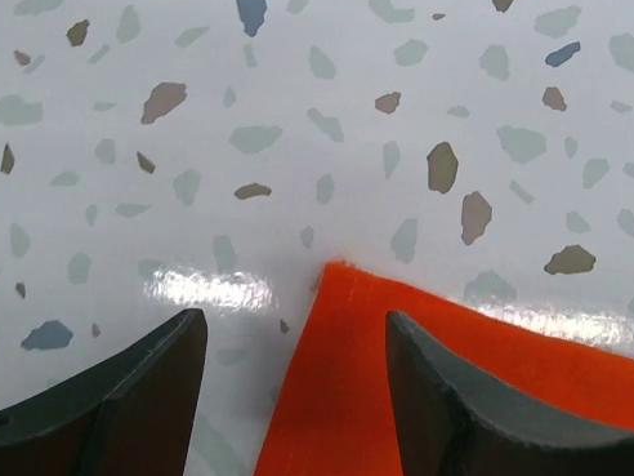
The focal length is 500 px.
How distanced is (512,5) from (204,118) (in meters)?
0.135

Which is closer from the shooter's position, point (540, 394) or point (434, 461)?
point (434, 461)

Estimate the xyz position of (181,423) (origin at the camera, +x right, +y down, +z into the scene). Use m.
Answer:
(-0.033, 0.045, 0.120)

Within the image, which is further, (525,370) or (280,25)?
(280,25)

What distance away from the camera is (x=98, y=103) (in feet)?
0.676

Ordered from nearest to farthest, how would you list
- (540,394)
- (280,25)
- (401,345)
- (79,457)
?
(79,457) → (401,345) → (540,394) → (280,25)

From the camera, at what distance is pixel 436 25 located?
0.206m

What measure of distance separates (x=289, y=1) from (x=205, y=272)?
0.118m

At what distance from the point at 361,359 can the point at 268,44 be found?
132mm

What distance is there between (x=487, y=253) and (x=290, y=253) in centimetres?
7.5

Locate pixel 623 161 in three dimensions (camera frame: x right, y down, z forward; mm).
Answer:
(120, -30, 195)

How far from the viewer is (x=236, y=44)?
20.8 cm

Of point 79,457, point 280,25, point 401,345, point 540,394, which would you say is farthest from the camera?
point 280,25

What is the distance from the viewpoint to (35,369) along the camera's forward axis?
191mm

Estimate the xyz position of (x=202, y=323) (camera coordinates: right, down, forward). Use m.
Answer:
(-0.032, 0.024, 0.143)

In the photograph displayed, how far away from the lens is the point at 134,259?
0.196 m

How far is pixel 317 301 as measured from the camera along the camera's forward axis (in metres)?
0.190

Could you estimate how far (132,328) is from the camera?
0.192 m

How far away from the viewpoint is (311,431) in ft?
0.601

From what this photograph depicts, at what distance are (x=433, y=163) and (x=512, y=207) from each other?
1.37 inches

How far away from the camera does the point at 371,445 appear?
181mm

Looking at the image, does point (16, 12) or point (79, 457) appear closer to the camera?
point (79, 457)

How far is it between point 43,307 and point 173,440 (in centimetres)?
11.1
